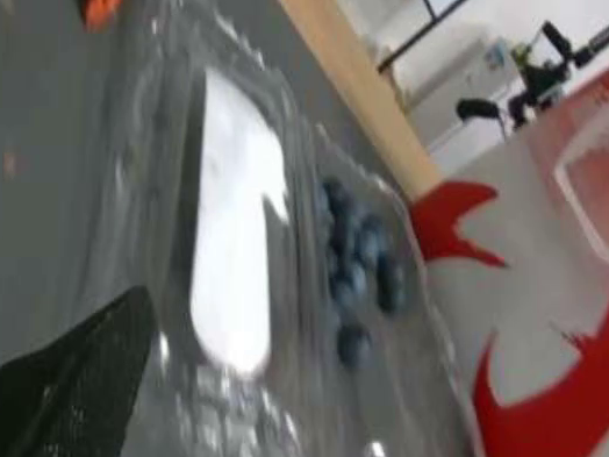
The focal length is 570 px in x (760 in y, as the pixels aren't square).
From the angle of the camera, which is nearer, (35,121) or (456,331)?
(35,121)

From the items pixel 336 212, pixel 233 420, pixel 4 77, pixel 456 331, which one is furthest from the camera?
pixel 456 331

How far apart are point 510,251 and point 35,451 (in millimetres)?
498

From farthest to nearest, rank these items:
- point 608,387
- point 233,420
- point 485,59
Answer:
point 485,59 > point 608,387 > point 233,420

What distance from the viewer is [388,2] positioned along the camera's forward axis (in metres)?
3.023

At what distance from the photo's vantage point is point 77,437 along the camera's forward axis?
9.0 cm

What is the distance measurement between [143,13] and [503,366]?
370 millimetres

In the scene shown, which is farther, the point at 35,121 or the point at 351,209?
the point at 351,209

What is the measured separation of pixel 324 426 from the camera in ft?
0.903

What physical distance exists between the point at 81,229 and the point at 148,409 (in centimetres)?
4.9

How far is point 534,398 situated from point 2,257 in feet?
1.389

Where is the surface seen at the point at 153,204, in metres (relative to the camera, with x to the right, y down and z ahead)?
(-0.059, -0.007, 0.228)

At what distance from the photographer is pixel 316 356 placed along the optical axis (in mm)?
294

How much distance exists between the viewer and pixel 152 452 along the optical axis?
179mm

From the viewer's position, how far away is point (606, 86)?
1.723ft

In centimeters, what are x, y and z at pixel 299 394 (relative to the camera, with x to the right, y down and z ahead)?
(-0.2, 5.9, 26.7)

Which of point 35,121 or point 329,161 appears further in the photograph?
point 329,161

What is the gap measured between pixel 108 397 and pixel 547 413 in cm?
43.4

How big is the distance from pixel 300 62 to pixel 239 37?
0.373ft

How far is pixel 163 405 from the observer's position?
0.623ft

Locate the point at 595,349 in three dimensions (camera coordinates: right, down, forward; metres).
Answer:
(0.237, 0.074, 0.445)

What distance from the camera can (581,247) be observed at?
1.567 ft

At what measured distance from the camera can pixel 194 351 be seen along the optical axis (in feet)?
0.701
